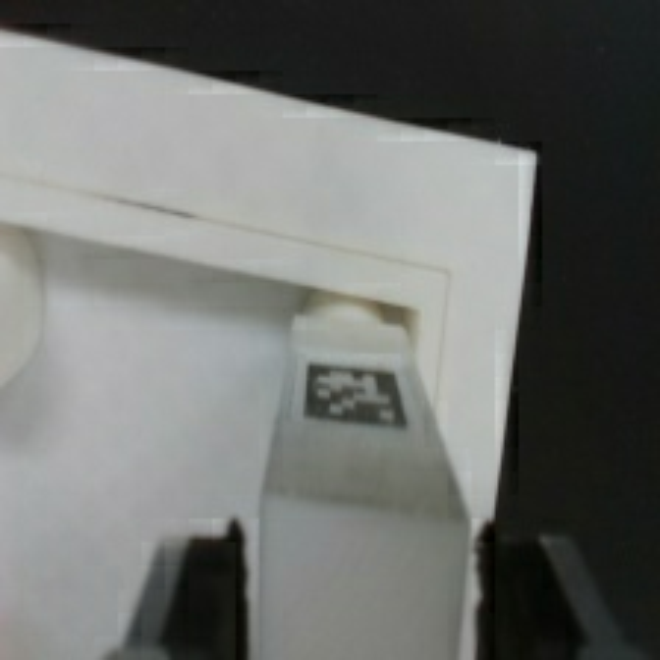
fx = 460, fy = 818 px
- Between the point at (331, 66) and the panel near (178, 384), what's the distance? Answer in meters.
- 0.078 m
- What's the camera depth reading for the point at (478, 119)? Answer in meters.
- 0.150 m
